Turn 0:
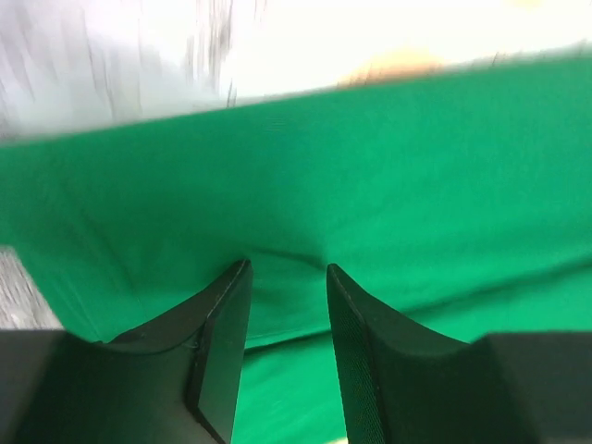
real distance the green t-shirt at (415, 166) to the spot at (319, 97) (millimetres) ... 49
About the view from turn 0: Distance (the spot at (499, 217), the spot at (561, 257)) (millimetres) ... 49
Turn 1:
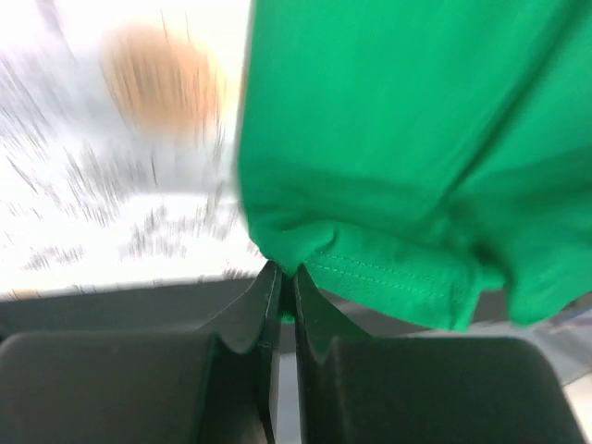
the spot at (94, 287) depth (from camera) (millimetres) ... 200
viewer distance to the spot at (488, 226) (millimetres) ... 187
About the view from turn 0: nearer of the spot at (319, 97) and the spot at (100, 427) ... spot at (100, 427)
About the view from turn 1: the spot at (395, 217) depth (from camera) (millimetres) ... 186
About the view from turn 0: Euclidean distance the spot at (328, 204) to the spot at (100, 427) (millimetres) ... 112
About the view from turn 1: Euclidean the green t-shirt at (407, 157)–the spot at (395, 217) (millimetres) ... 32
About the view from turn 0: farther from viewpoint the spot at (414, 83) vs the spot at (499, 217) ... spot at (499, 217)
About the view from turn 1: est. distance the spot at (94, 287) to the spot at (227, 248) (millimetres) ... 77
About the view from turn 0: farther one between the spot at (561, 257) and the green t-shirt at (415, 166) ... spot at (561, 257)
